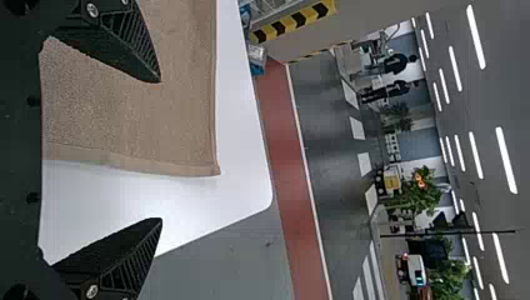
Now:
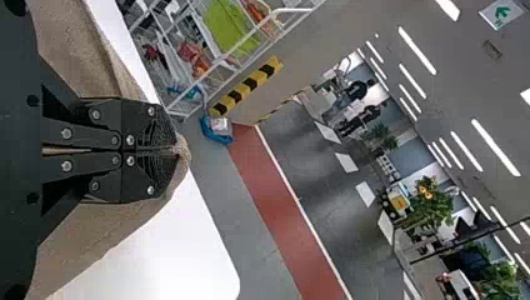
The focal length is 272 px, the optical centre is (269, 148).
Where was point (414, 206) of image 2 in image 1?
[403, 190]
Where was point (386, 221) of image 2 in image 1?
[373, 195]
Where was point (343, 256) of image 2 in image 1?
[326, 211]
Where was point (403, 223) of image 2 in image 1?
[387, 201]
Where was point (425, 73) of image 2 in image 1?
[473, 64]
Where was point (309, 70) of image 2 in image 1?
[361, 24]
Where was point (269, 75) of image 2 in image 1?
[320, 16]
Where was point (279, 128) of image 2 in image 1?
[306, 75]
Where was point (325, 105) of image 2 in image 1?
[357, 66]
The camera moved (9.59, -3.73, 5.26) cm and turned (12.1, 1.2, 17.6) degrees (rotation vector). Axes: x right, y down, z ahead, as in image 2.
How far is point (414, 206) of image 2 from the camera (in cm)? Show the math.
Match in image 1: (403, 190)
Lens distortion: small
With the camera's turn undone = (403, 190) rotated by (-12.1, -1.2, -17.6) degrees = (417, 206)
Disparity in x = 417 − 414 = 3 px, too small to triangulate
Estimated depth ≈ 804.8 cm
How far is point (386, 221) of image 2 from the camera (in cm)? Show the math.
Match in image 1: (373, 195)
Lens distortion: small
With the camera's turn undone = (373, 195) rotated by (-12.1, -1.2, -17.6) degrees = (390, 220)
Disparity in x = 390 − 386 = 4 px, too small to triangulate
Estimated depth ≈ 708.1 cm
